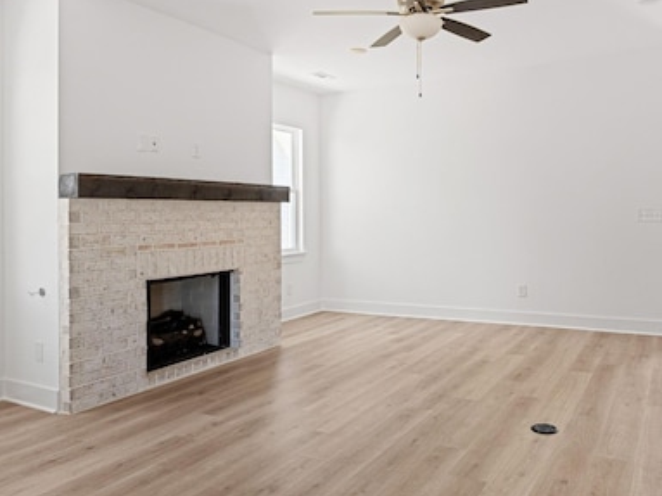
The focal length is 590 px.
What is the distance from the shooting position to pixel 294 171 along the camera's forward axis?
23.8 ft

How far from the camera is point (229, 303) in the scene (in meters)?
5.10

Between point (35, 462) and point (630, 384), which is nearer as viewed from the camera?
point (35, 462)

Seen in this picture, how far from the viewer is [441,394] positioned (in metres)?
3.77

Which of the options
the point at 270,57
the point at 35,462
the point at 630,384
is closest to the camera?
the point at 35,462

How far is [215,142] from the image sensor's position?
16.5ft

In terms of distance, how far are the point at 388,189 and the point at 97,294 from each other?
390 centimetres

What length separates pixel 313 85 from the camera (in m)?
7.06

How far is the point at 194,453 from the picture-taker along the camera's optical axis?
9.94 feet

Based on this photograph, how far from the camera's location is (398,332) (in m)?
5.93

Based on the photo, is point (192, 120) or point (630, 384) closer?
point (630, 384)

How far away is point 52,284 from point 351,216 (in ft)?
13.1

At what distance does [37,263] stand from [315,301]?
3819 mm

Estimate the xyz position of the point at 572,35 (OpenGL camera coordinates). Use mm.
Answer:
(2111, 1855, -4911)

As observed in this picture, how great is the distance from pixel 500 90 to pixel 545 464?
4.58m

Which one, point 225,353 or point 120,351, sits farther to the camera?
point 225,353

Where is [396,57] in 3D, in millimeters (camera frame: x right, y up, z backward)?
(662, 1865, -5771)

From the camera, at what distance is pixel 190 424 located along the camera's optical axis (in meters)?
3.49

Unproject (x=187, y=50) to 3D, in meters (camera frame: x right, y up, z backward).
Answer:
(-1.09, 1.53, -4.80)

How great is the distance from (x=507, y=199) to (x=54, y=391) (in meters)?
4.51

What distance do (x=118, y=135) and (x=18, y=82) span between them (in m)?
0.66

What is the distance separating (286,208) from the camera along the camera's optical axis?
7.20m

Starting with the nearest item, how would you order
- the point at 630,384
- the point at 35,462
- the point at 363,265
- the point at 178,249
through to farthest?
the point at 35,462 → the point at 630,384 → the point at 178,249 → the point at 363,265
